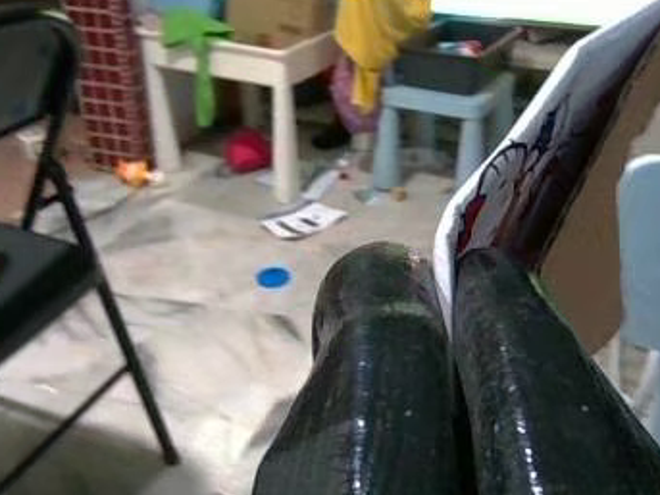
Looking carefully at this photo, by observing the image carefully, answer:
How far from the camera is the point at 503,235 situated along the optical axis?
103 millimetres

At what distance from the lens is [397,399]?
0.07 meters

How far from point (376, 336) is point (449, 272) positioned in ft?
0.07

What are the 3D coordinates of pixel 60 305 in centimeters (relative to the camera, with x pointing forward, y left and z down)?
(102.3, 34.0, 7.1)

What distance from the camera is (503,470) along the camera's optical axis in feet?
0.20

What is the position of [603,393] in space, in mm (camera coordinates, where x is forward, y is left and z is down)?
(65, -23, 12)

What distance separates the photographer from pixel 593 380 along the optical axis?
6.6 cm

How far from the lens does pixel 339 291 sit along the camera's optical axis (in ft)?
0.27

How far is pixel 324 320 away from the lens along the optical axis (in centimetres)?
8.8

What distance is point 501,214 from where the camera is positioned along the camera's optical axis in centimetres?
10.1

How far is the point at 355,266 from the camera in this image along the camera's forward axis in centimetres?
8.6

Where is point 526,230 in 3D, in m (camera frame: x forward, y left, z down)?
(0.107, -0.027, -0.003)

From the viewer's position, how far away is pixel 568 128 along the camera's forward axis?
0.330 feet

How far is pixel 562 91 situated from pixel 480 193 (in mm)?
16
